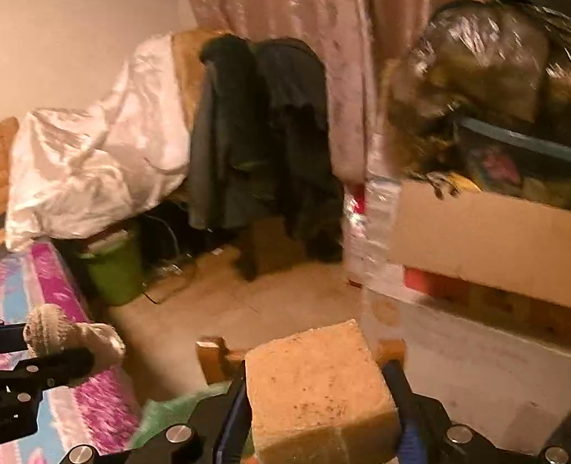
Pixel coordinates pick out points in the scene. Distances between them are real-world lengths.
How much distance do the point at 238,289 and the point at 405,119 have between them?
1.13m

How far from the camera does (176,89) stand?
4.790 feet

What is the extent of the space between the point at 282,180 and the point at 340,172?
0.21 metres

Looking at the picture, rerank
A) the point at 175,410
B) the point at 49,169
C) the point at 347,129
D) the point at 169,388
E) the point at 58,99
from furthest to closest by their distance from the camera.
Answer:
the point at 58,99
the point at 49,169
the point at 347,129
the point at 169,388
the point at 175,410

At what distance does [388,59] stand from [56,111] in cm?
161.0

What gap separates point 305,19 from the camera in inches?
52.19

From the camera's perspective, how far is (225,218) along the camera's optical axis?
4.186 feet

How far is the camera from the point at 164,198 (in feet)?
4.80

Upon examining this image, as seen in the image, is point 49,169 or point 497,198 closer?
point 497,198

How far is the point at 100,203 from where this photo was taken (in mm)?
1259

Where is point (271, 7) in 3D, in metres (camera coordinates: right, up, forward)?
(-0.097, 1.107, 1.417)

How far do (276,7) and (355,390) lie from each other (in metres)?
1.74

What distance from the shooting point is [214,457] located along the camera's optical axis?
0.07 meters

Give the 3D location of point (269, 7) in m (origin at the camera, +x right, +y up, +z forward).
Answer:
(-0.108, 1.111, 1.422)

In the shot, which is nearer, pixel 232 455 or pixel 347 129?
pixel 232 455

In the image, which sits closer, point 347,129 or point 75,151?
point 347,129

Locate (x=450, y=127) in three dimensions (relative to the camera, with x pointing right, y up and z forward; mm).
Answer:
(253, 174, 481)

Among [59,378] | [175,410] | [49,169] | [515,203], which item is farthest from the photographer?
[49,169]

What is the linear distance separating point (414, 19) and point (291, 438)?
1.31m

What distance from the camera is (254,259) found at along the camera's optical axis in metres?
1.53

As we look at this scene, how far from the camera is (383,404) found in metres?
0.08

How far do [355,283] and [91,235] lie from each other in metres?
1.14

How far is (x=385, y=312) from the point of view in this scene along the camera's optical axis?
0.64 metres
